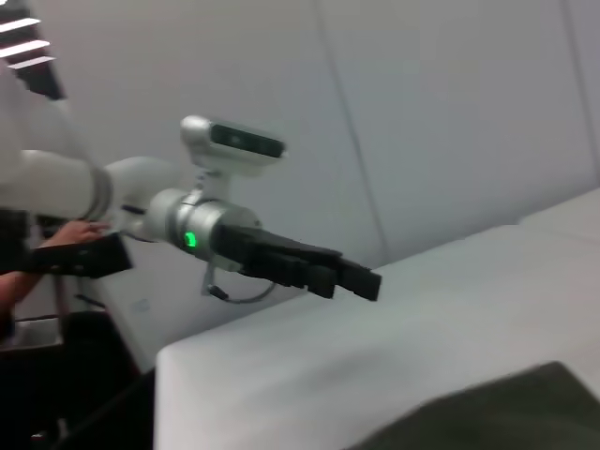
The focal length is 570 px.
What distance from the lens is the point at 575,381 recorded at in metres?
0.45

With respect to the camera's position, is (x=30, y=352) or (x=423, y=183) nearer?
(x=423, y=183)

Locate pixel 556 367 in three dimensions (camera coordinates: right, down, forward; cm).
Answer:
(20.6, 11.5, 47.2)

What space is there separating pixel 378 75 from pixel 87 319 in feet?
4.34

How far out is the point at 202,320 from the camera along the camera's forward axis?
0.95 metres

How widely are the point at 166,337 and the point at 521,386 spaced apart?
2.020 ft

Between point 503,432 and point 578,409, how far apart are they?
63mm

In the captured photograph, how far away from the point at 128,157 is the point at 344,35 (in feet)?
1.32

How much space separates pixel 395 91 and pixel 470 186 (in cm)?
21.7

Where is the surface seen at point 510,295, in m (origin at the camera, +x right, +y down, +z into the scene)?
(0.244, 0.081, 0.683)

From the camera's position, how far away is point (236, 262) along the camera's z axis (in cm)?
52.2

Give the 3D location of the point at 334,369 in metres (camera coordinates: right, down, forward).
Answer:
(0.031, 0.156, 0.623)

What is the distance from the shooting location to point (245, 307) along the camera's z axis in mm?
973

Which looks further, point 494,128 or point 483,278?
point 494,128

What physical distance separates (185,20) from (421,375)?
643 millimetres

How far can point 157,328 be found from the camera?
3.034 feet

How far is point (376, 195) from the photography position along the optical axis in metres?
0.99

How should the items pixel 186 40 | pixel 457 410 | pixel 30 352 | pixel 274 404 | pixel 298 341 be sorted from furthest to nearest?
pixel 30 352 > pixel 186 40 > pixel 298 341 > pixel 274 404 > pixel 457 410

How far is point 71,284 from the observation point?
1862mm

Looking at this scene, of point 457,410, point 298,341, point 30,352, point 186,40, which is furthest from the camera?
point 30,352

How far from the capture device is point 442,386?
0.53 metres

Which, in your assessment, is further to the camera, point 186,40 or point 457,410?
point 186,40

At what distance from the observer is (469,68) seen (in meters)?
0.98
